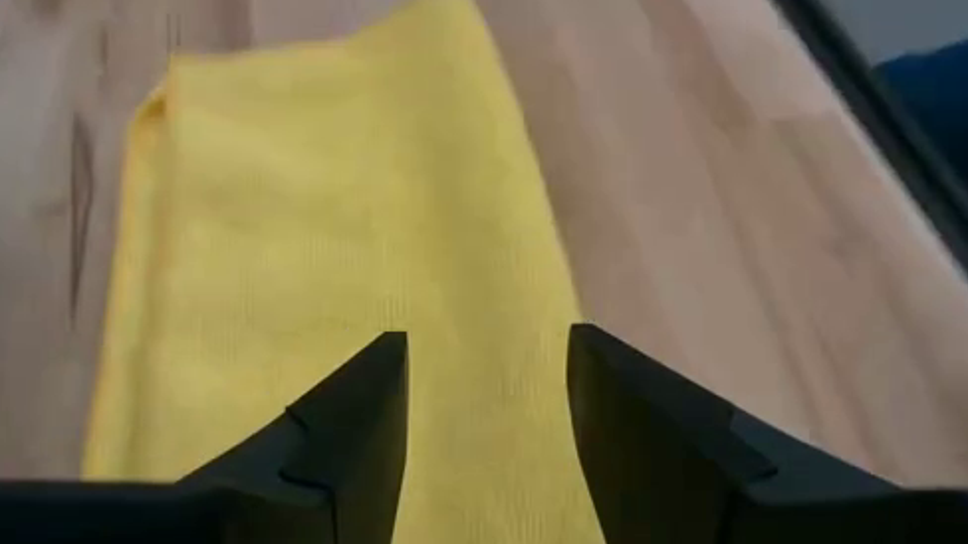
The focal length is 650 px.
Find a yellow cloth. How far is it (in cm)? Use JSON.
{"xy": [338, 215], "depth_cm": 23.4}
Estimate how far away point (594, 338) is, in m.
0.101
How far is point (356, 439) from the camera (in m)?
0.066
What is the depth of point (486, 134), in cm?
23.5
